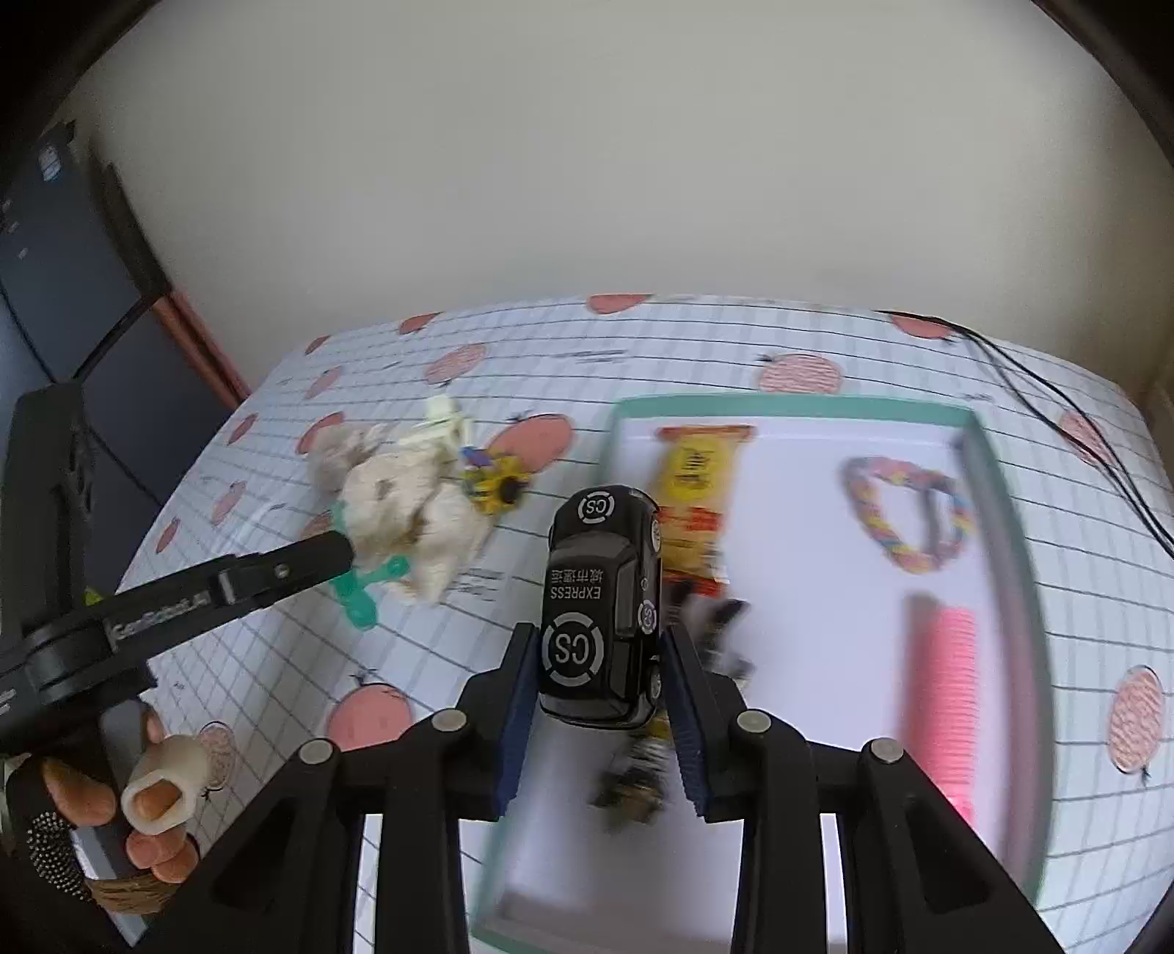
Suppose a lens blur is added that grows stronger with distance from the camera. Which of the black toy car or the yellow snack packet at (694, 478) would be less blurred?
Answer:
The black toy car.
Would rotating the camera to the right push the green toy further from the centre of view?
Answer:
Yes.
In a mirror-image copy of the picture, is the green toy farther right than the yellow snack packet at (694, 478)?
Answer:
Yes.
At a constant speed, which of the black toy car or the green toy would the camera reach later if heading straight for it?
Answer:
The green toy.
